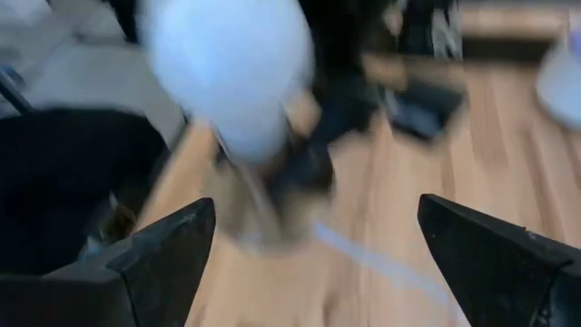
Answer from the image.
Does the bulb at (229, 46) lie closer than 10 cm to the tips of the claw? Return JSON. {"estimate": true}
